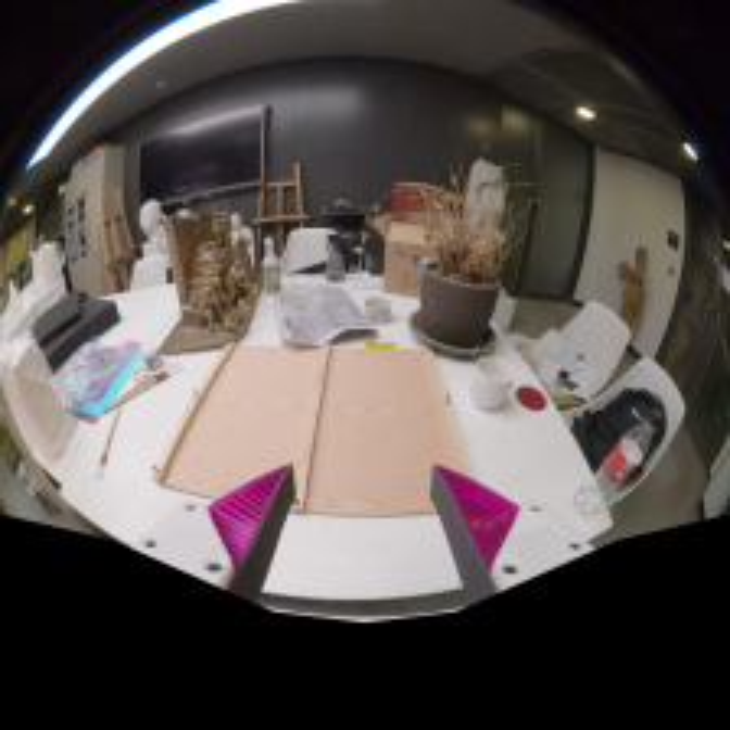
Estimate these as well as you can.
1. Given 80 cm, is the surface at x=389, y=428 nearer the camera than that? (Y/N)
Y
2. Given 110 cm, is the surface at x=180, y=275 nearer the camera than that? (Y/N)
Y
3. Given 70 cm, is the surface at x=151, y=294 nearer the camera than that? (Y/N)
N
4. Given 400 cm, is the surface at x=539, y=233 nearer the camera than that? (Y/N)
Y
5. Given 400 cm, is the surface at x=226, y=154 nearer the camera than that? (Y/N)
Y
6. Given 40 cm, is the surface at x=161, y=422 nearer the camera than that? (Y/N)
N
